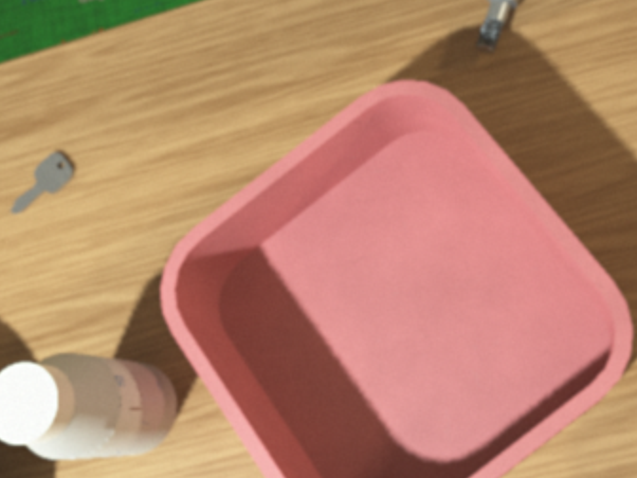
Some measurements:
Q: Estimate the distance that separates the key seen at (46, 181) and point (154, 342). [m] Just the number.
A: 0.105
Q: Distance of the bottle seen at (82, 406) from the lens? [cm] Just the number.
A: 38.3
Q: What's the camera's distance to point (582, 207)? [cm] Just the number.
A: 42.7
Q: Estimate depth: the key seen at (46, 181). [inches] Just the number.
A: 19.6
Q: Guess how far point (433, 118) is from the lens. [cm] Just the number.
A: 42.7
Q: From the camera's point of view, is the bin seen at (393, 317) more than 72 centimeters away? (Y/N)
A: N
